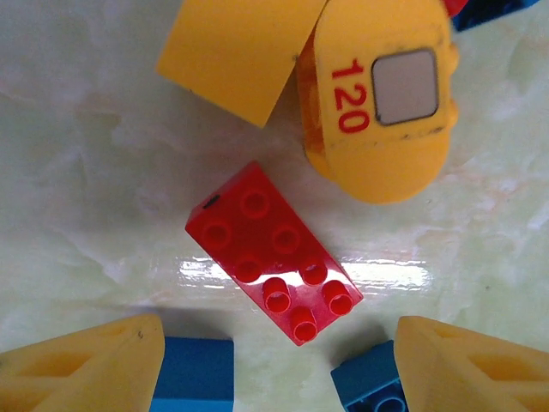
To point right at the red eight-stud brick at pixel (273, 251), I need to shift 2 mm left and 2 mm up.
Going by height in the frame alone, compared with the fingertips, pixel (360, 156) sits higher.
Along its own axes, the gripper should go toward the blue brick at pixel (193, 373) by 32 mm left and 43 mm down.
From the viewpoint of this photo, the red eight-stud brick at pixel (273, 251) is 116 mm away.
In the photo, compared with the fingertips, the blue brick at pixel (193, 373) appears lower.
